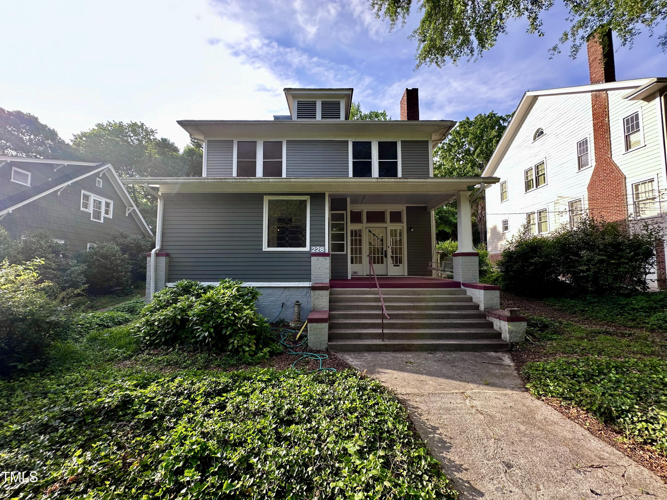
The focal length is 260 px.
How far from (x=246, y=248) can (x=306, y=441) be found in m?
5.91

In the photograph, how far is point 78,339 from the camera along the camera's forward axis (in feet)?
17.4

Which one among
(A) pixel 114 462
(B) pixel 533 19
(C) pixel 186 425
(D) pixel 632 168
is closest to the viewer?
(A) pixel 114 462

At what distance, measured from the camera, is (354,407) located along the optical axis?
9.34ft

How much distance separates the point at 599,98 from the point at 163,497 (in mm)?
16771

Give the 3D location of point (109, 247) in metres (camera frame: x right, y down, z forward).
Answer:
(-9.80, -0.13, 11.49)

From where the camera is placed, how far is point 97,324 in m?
6.32

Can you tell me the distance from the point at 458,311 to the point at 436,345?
1.28 meters

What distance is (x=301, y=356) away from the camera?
4836 mm

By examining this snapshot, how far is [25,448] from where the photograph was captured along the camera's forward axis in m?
2.23

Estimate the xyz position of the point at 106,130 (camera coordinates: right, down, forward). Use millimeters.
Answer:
(-21890, -11550, 25344)

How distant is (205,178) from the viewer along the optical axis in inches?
279

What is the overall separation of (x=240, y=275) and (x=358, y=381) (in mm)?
4946

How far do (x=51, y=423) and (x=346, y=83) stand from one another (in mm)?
11282

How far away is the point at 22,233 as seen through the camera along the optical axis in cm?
988

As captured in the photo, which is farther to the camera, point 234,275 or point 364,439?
point 234,275

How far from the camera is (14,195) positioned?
10.1 m

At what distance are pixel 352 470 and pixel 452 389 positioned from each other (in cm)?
234

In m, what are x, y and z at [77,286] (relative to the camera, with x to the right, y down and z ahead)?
(-9.63, 1.39, 9.91)

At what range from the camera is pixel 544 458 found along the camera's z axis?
240 cm

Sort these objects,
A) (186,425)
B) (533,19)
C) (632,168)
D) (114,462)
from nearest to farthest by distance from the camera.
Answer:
(114,462)
(186,425)
(533,19)
(632,168)

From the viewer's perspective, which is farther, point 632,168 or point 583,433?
point 632,168

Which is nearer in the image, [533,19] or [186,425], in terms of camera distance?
[186,425]
